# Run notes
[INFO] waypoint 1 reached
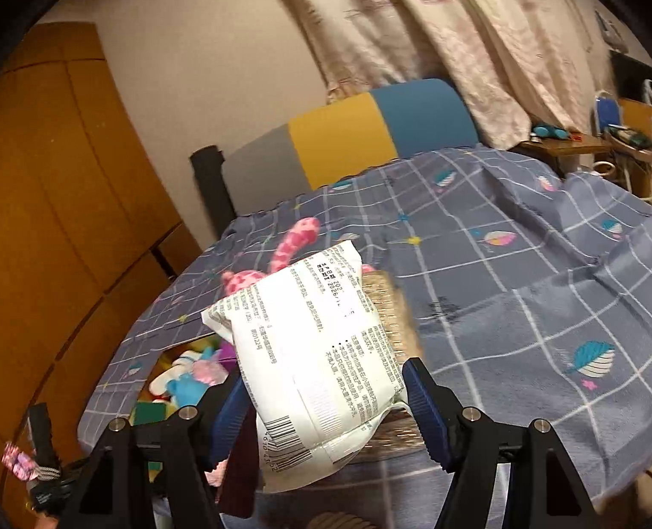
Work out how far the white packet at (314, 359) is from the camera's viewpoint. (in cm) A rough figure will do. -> 9 centimetres.
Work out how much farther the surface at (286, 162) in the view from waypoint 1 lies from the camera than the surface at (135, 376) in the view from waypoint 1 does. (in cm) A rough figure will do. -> 54 centimetres.
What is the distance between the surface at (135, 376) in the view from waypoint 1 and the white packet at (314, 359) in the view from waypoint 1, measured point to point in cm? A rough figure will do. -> 67 centimetres.
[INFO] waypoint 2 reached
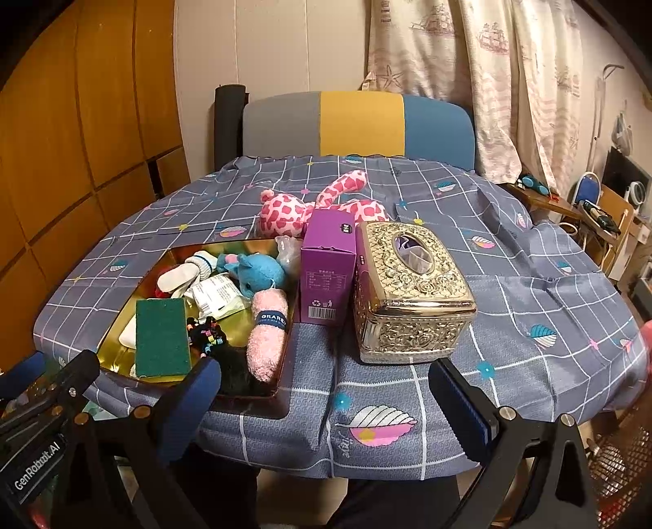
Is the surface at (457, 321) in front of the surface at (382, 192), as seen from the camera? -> Yep.
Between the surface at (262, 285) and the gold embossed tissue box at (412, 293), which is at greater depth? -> The surface at (262, 285).
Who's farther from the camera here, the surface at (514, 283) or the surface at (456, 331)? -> The surface at (514, 283).
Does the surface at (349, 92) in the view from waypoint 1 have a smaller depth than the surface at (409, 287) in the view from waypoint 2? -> Nope.
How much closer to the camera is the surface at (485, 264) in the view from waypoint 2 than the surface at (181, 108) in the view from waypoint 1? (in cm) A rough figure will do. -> 67 centimetres.
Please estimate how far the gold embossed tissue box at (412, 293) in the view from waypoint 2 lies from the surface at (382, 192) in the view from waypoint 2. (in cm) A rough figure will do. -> 62 centimetres.
